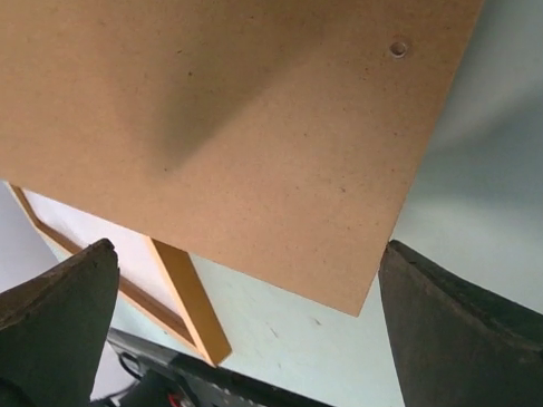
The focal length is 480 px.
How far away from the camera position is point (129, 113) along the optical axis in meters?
0.152

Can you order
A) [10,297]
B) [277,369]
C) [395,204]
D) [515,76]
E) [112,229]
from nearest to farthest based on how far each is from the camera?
1. [10,297]
2. [515,76]
3. [395,204]
4. [277,369]
5. [112,229]

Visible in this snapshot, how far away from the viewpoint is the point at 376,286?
200 mm

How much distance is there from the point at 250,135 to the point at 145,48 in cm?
3.9

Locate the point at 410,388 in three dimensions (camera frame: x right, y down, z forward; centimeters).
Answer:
(3.4, 4.5, 11.9)

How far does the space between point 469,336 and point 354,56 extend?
0.218 feet

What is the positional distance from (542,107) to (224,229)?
0.100m

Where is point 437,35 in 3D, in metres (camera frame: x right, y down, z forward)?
(0.036, -0.037, 0.105)

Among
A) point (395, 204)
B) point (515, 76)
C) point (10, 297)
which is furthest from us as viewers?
point (395, 204)

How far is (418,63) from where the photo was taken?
0.110 meters

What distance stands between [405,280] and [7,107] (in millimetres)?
153

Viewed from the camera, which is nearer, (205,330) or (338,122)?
(338,122)

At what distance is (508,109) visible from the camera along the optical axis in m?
0.120

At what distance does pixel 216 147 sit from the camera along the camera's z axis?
147mm

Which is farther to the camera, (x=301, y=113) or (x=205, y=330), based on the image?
(x=205, y=330)

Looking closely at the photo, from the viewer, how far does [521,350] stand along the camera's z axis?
72 millimetres

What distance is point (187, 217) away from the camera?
170 mm

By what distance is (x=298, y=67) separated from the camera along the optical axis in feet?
0.398

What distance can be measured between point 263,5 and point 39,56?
8.3cm

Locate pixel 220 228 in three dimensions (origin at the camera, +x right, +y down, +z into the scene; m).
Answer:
(-0.018, 0.008, 0.167)

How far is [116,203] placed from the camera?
0.180 metres

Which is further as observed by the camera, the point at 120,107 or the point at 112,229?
the point at 112,229

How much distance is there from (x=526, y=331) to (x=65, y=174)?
162 mm
